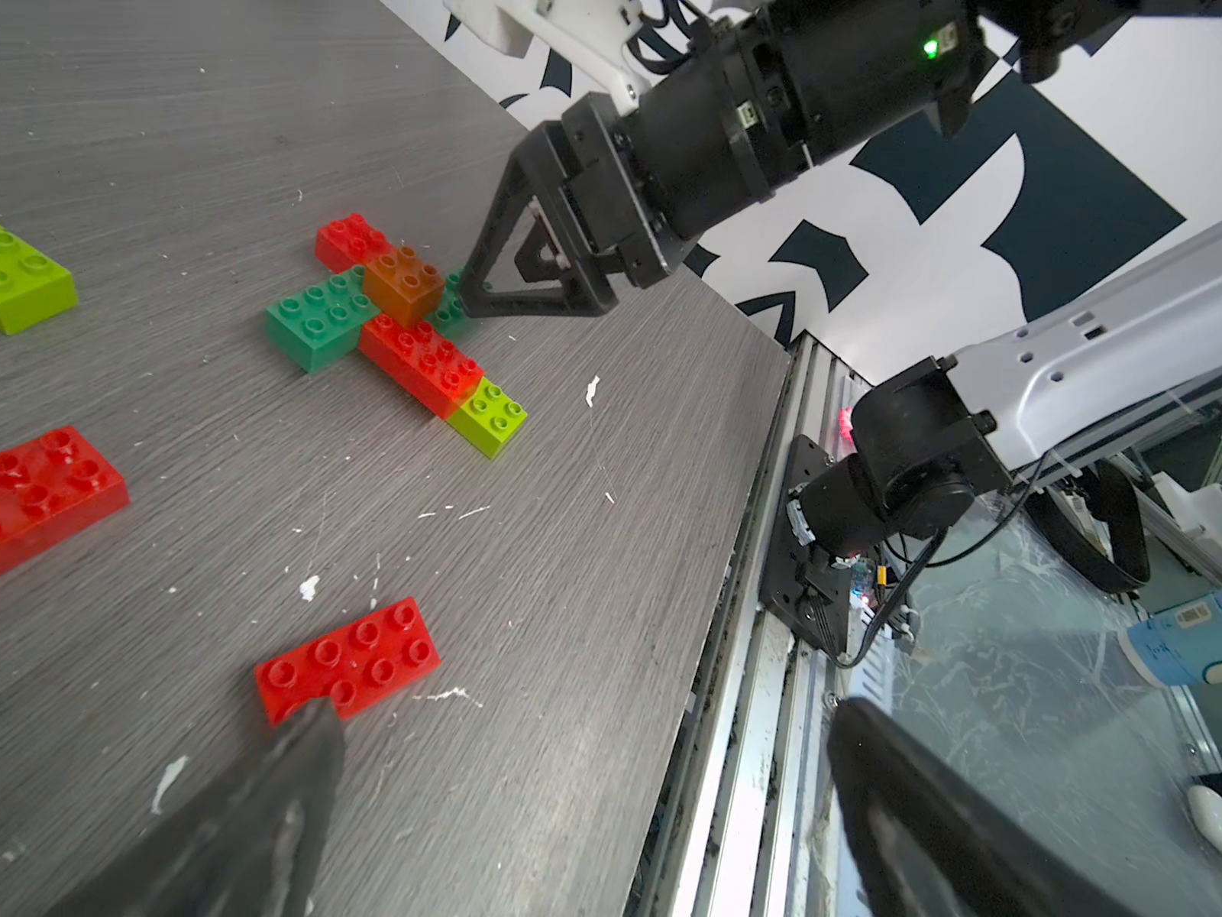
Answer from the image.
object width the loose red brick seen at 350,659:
32 millimeters
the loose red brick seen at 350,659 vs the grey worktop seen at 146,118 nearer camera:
The loose red brick
